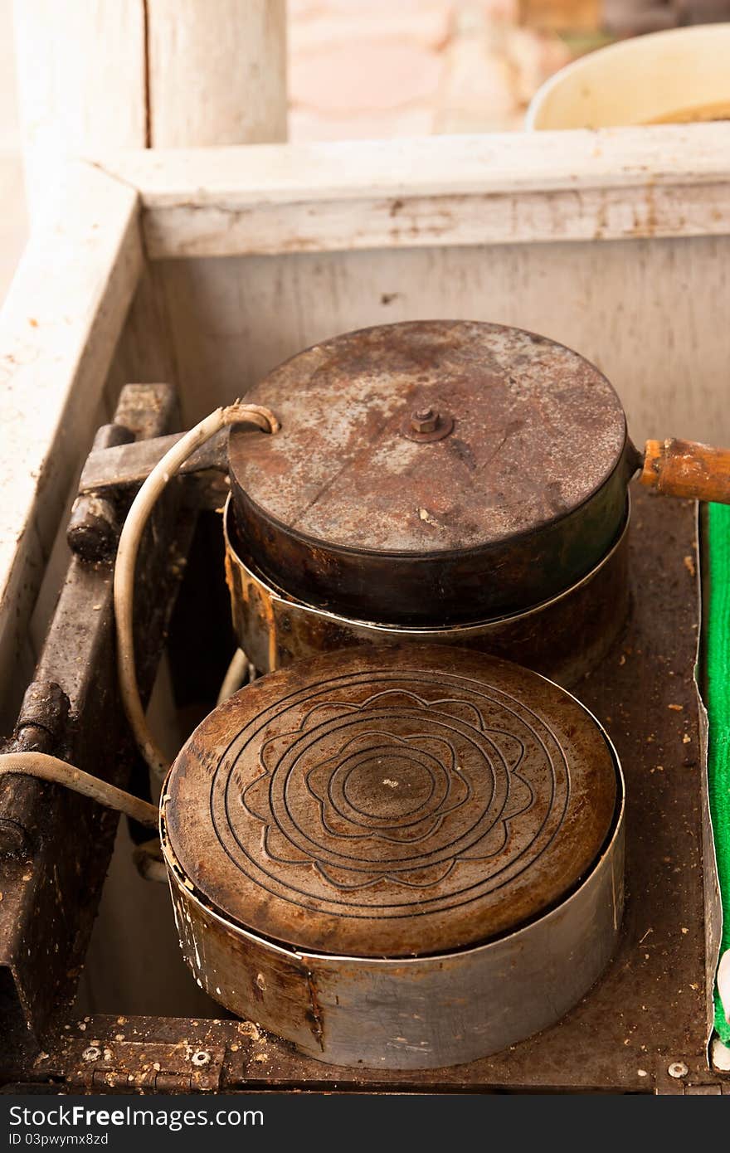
Q: Which is nearest the camera out of the metal hinge at (x=145, y=1067) and the white electrical wire at (x=132, y=557)?
A: the metal hinge
Q: The spot at (x=391, y=855) and the spot at (x=95, y=630): which one is nearer to the camera?
A: the spot at (x=391, y=855)
Q: I want to know how far the round metal pan at (x=396, y=853) is from the camera.
A: around 0.885 meters
Q: Which object lies further away from the lens, the spot at (x=323, y=892) or the spot at (x=370, y=420)?
A: the spot at (x=370, y=420)
Q: I'm wondering how far the metal hinge at (x=145, y=1067) is from the round metal pan at (x=396, y=853).
A: around 0.150 meters
Q: How far is the spot at (x=391, y=855) from the white electrical wire at (x=132, y=557)?
A: around 0.247 meters
